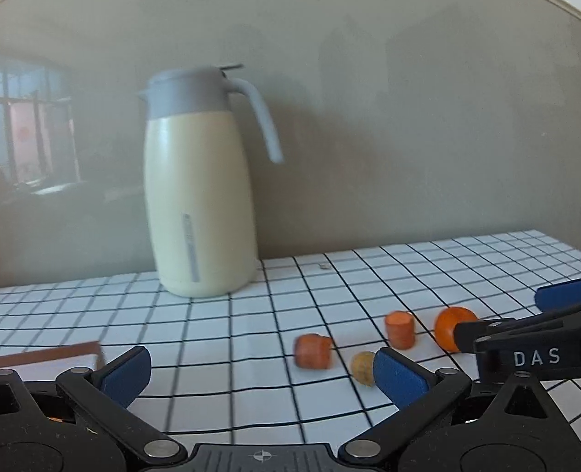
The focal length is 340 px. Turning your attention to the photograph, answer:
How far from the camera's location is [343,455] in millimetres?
58

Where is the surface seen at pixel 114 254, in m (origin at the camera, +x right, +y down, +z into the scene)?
(-0.280, 0.025, 0.498)

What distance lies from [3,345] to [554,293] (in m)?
0.529

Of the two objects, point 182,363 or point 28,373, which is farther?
point 182,363

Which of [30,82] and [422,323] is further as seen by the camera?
[30,82]

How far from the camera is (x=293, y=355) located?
10.44 inches

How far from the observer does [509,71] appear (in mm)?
519

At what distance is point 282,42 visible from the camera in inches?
18.09

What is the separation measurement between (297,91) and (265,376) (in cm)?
39.9

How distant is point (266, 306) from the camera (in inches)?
14.84

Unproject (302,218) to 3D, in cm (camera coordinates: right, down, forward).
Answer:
(1.9, -2.7, 53.3)

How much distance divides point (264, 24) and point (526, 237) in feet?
1.949

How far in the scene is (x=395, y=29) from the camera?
475 mm

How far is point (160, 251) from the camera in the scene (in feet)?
1.291

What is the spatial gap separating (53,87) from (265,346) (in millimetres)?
505

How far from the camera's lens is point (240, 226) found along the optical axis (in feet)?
1.326

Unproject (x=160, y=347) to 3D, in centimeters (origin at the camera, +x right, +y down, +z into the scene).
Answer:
(-12.6, 10.7, 30.5)

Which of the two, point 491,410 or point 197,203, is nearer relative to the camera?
point 491,410

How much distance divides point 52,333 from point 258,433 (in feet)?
0.930

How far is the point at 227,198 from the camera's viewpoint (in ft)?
1.262

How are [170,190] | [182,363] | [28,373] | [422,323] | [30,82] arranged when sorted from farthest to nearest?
[30,82], [170,190], [422,323], [182,363], [28,373]

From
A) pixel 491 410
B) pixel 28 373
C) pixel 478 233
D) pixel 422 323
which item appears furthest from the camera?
pixel 478 233

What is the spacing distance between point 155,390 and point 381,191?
440mm
